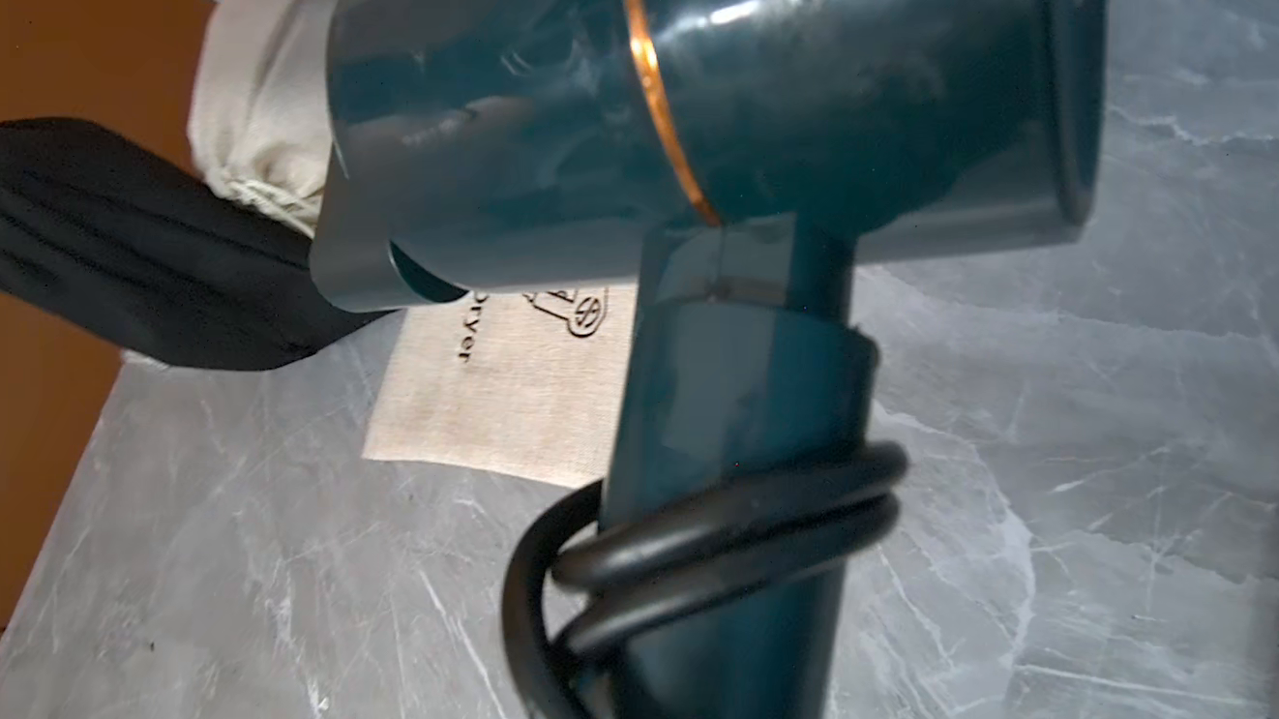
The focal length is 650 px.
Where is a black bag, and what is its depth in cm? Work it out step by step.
Location: (60, 210)
Edge pixels: (95, 333), (173, 166)
Apparent size = √((173 - 95)² + (333 - 166)²) = 184 px
Actual size ≈ 10.0 cm
Distance = focal length · actual size / apparent size = 650 · 10.0 / 184 = 35.3 cm
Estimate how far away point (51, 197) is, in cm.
32.5
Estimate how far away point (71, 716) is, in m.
0.474
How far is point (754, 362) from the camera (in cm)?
7.2
